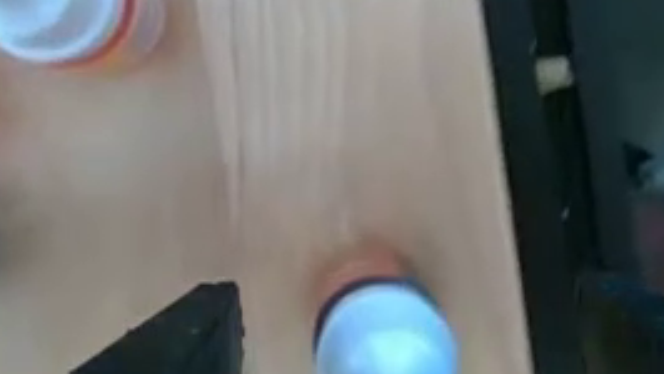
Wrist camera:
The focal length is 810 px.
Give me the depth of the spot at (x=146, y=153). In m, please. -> 0.123 meters.
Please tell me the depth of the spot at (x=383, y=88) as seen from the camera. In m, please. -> 0.123 meters.
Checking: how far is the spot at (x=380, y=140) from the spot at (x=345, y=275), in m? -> 0.021 meters.
